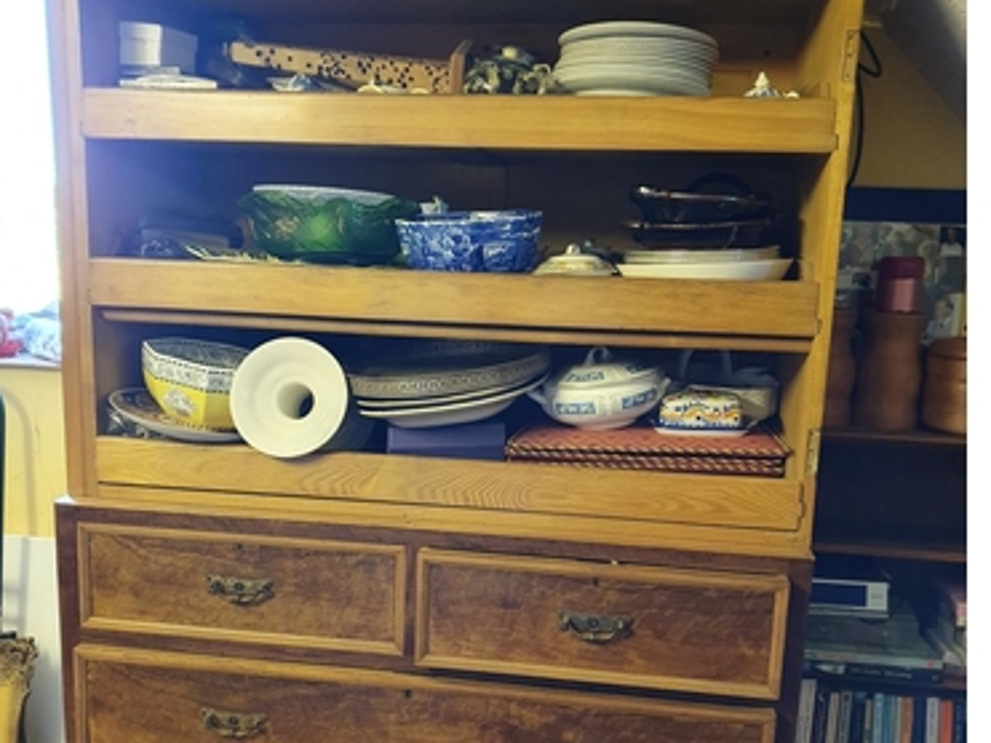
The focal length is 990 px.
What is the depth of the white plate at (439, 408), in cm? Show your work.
Edges: (358, 411), (539, 386)
True size ≈ 24.6 cm
Apparent size = √((539 − 358)² + (411 − 386)²) = 183 px
Depth = focal length × true size ÷ apparent size = 990 × 24.6 ÷ 183 = 133.1 cm
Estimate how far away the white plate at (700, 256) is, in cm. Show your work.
Edges: (622, 257), (779, 254)
True size ≈ 19.7 cm
Apparent size = √((779 − 622)² + (257 − 254)²) = 157 px
Depth = focal length × true size ÷ apparent size = 990 × 19.7 ÷ 157 = 124.2 cm
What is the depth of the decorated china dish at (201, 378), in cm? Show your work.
Edges: (140, 353), (248, 353)
True size ≈ 14.9 cm
Apparent size = 248 − 140 = 108 px
Depth = focal length × true size ÷ apparent size = 990 × 14.9 ÷ 108 = 136.6 cm
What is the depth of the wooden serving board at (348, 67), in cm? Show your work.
Edges: (232, 63), (466, 64)
True size ≈ 32.7 cm
Apparent size = √((466 − 232)² + (64 − 63)²) = 234 px
Depth = focal length × true size ÷ apparent size = 990 × 32.7 ÷ 234 = 138.3 cm
